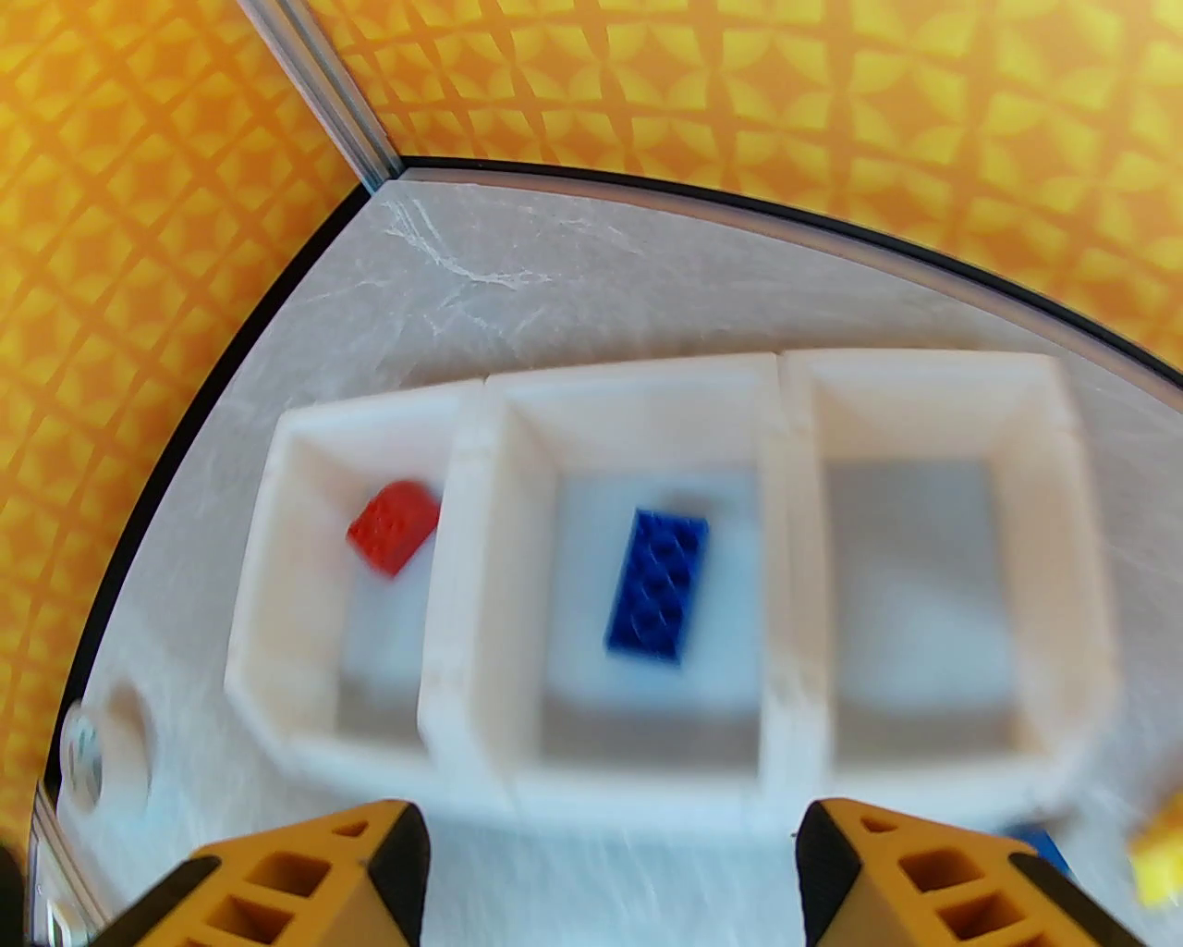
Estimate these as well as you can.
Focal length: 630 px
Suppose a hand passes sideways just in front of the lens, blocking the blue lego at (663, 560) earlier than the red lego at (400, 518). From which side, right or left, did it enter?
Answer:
right
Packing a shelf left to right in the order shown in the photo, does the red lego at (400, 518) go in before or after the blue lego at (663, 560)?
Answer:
before
